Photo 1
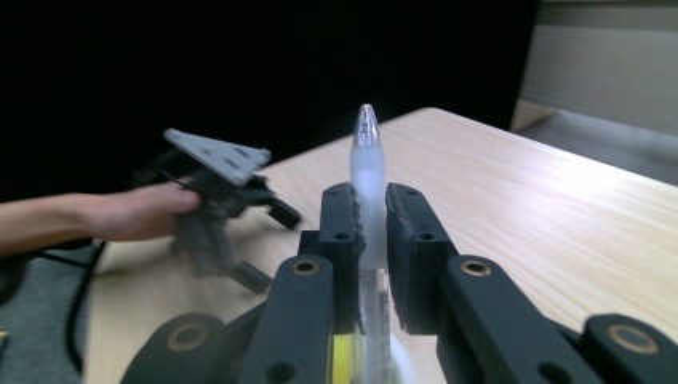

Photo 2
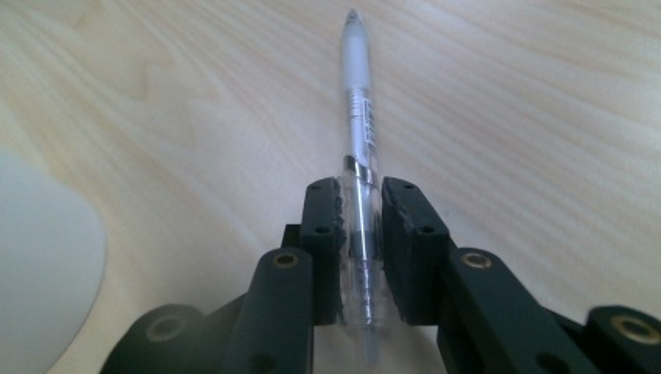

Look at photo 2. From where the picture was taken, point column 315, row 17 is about 0.171 meters away.
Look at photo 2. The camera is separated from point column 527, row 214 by 0.111 meters.
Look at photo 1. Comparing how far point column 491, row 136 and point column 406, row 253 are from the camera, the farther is point column 491, row 136.
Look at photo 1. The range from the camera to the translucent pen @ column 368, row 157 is 0.105 meters.
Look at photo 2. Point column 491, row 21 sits 0.157 meters from the camera.
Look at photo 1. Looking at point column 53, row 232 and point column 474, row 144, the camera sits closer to point column 53, row 232.
